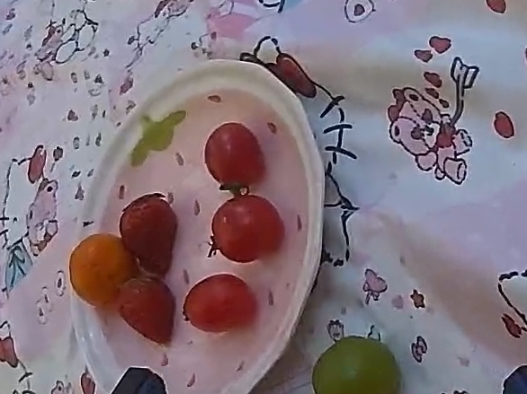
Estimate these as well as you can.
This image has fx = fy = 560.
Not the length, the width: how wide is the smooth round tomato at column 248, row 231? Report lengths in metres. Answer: 0.035 metres
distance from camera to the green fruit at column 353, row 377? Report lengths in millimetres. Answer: 204 millimetres
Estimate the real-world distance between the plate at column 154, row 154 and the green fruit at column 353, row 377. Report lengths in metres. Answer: 0.207 metres
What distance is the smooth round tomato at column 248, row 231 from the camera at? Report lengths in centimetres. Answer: 25.9 centimetres
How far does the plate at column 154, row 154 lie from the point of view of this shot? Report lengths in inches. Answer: 13.3 inches
